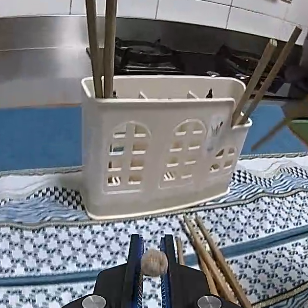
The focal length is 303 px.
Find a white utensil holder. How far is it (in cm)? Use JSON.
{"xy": [164, 149], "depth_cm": 30.2}
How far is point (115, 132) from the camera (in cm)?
27.1
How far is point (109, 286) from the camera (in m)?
0.085
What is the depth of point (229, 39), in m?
1.186
